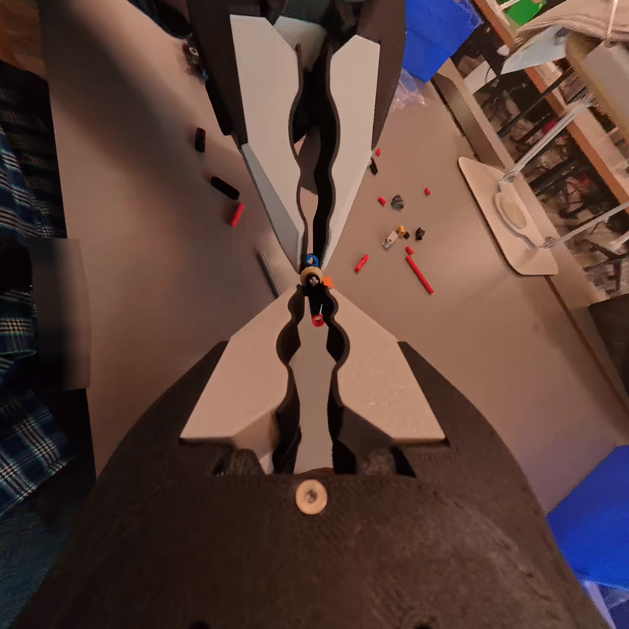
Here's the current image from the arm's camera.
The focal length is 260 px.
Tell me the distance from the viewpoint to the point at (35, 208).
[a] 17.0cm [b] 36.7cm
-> [a]
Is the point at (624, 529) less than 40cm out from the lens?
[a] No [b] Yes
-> [b]
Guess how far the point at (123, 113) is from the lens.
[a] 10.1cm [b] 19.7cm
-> [b]
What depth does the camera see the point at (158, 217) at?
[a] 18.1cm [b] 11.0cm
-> [a]
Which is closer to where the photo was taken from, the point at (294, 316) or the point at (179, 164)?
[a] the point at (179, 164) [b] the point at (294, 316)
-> [b]
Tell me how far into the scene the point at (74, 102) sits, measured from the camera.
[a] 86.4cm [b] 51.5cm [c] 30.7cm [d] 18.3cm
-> [d]
